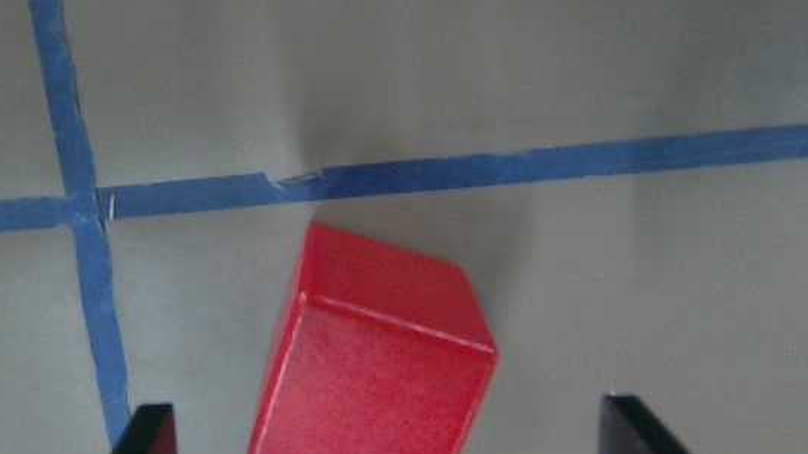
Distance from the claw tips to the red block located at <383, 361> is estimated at 1 centimetre.
